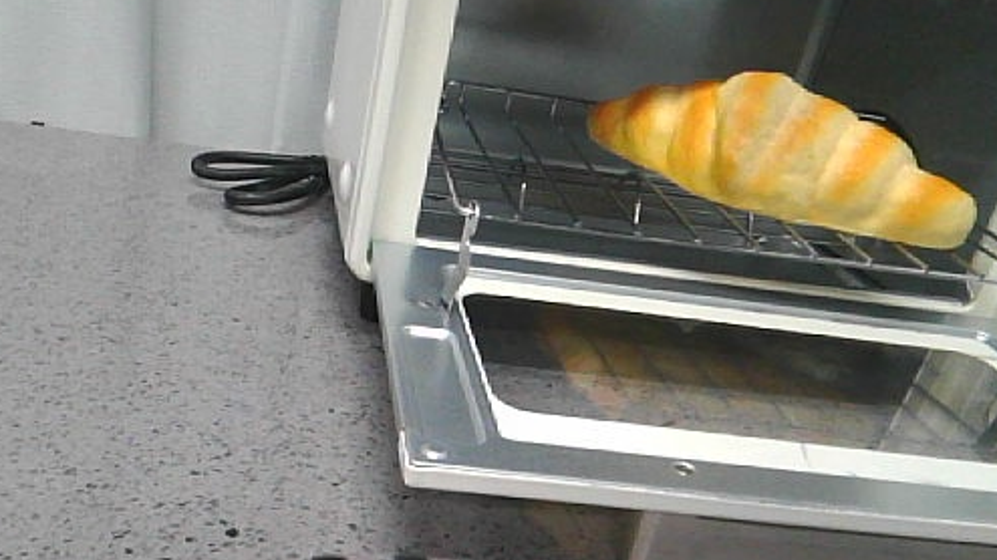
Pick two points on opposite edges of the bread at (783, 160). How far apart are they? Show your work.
Actual size ~ 5.3 cm
Edges: (770, 213), (803, 87)
Apparent size = sqrt((803 - 770)**2 + (213 - 87)**2) = 130 px
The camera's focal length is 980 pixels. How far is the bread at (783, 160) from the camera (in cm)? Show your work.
Distance = focal length * actual size / apparent size = 980 * 5.3 / 130 = 40.0 cm
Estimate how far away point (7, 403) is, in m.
0.332
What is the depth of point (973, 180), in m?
0.471
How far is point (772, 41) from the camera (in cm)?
59.5
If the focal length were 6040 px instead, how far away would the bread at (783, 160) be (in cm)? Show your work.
Distance = focal length * actual size / apparent size = 6040 * 5.3 / 130 = 246.2 cm
